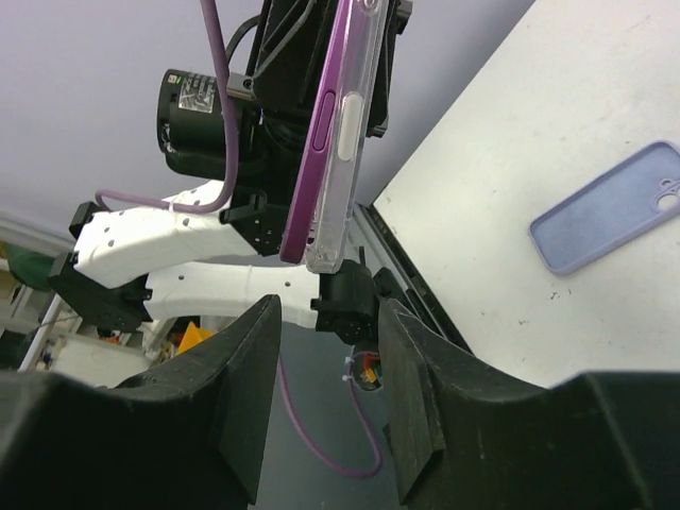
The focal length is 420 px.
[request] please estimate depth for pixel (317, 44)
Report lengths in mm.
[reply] 161
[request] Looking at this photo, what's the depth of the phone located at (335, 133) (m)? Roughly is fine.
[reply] 0.13
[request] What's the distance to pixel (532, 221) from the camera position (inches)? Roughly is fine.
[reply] 18
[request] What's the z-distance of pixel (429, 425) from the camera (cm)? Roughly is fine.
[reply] 7
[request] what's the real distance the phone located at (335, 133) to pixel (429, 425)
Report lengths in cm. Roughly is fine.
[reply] 9
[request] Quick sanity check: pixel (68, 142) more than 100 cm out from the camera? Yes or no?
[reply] no
